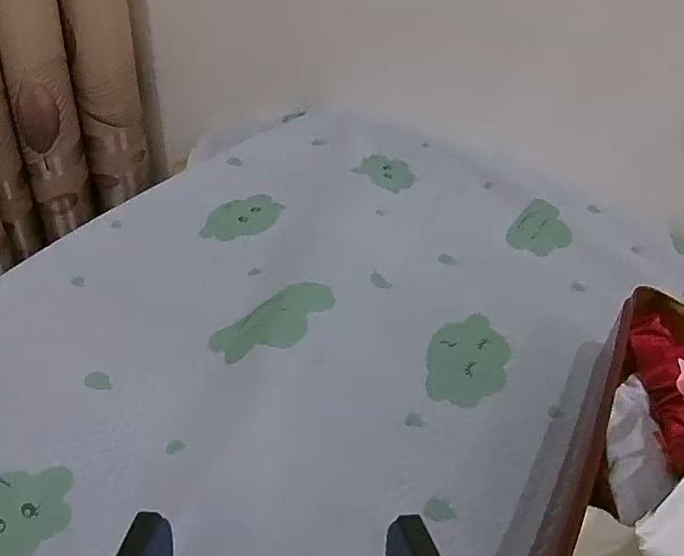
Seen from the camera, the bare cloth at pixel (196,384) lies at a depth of 24.3 cm.
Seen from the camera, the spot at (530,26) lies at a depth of 40.6 cm.
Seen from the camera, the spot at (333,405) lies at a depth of 24.2 cm.
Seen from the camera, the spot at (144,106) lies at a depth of 68.2 cm.
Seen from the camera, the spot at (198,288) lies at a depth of 30.4 cm.
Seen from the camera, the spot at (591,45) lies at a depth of 38.7 cm.
